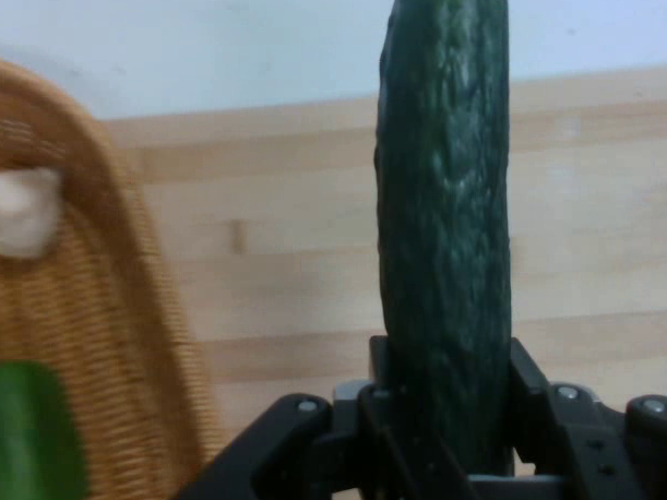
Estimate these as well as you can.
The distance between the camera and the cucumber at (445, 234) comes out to 0.144 m.
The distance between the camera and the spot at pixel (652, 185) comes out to 0.374 m.
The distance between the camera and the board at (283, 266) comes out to 0.381 m.
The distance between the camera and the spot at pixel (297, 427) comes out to 0.124 m.
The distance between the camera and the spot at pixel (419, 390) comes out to 0.146 m.
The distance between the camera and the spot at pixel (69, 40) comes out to 0.421 m.
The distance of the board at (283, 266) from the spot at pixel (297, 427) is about 0.259 m.
